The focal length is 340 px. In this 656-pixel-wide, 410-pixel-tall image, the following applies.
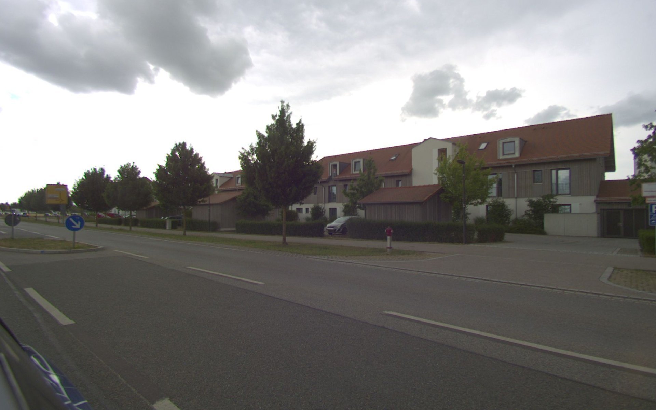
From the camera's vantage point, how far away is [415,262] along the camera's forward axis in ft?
34.2

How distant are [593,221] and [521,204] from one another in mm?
6067

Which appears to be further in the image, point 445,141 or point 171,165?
point 445,141

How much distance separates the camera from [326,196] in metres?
45.4

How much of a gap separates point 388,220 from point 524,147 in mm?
18750

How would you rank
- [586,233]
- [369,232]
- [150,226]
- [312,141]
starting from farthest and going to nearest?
[150,226] → [586,233] → [369,232] → [312,141]

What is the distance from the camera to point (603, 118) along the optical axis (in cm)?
2986

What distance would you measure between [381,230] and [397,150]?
80.6 ft

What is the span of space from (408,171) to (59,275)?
33.1m

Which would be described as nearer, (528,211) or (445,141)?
(528,211)

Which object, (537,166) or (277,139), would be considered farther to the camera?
(537,166)

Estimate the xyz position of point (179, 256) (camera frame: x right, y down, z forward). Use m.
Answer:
(-4.73, 1.69, 11.22)

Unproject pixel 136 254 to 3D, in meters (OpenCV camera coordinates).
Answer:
(-6.36, 1.68, 11.64)

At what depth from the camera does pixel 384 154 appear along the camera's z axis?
4399 cm

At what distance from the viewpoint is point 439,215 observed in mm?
23188

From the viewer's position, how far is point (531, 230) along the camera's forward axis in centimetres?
2684

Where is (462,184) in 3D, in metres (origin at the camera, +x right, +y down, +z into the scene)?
(8.70, -1.19, 21.32)

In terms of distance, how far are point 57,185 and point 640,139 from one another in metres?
63.8

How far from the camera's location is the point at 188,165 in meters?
26.1

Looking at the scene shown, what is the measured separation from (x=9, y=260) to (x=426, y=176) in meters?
33.1

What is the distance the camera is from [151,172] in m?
25.3

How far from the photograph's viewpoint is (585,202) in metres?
26.9

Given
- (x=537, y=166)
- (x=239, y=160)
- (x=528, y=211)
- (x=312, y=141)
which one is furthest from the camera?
(x=537, y=166)
